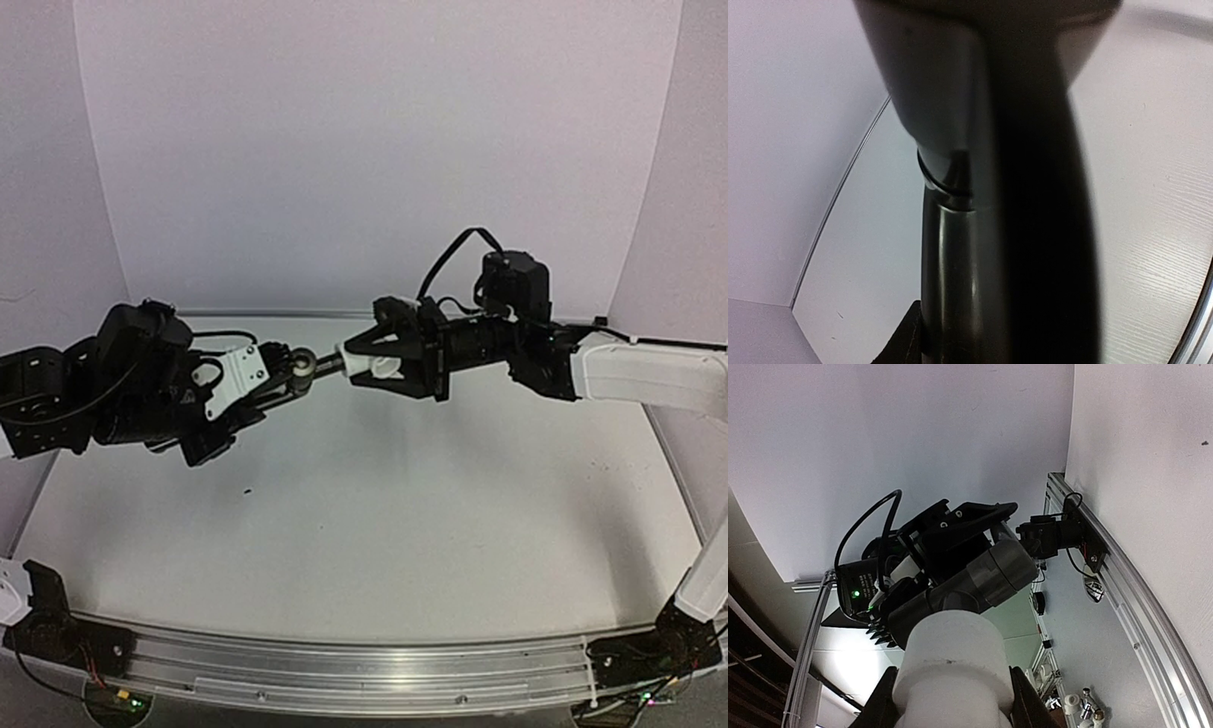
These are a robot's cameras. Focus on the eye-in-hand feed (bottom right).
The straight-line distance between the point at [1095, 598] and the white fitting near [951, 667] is 529mm.
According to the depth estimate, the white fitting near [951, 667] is 73mm from the camera.
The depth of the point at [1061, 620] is 722mm.
